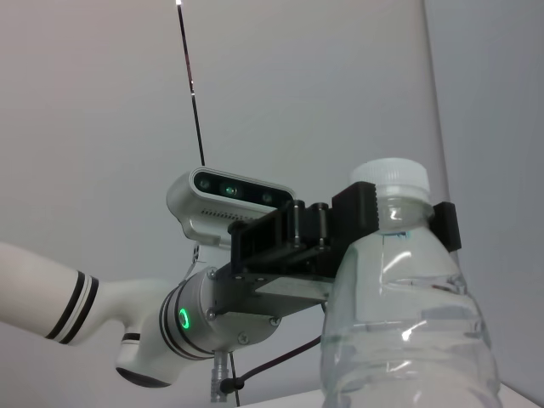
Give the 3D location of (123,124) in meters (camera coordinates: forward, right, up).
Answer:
(0.704, -0.210, 0.110)

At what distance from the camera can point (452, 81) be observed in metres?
0.73

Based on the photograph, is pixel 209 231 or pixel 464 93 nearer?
pixel 209 231

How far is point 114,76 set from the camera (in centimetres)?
69.6

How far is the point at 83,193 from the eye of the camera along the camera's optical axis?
2.304ft

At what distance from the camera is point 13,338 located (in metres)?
0.70

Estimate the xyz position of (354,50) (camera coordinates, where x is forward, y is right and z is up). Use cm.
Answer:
(75.7, 11.3, 22.6)

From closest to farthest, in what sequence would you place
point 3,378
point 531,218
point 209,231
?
point 209,231 → point 531,218 → point 3,378

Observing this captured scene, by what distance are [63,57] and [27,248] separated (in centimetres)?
25.8

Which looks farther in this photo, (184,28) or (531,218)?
(184,28)

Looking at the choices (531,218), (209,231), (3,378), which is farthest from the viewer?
(3,378)

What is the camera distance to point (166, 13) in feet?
2.30

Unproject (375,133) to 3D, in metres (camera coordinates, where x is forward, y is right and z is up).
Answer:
(0.766, 0.145, 0.106)

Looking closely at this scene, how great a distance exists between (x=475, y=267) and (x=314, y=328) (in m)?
0.25

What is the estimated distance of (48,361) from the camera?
0.71 metres

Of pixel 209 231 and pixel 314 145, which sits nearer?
pixel 209 231

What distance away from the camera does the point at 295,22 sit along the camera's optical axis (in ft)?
2.42

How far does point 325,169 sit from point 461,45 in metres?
0.25

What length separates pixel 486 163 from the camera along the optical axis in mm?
681

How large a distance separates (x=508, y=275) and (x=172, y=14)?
1.838 feet

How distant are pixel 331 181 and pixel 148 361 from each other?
1.458ft

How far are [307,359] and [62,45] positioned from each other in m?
0.56

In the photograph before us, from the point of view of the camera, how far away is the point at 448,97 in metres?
0.75
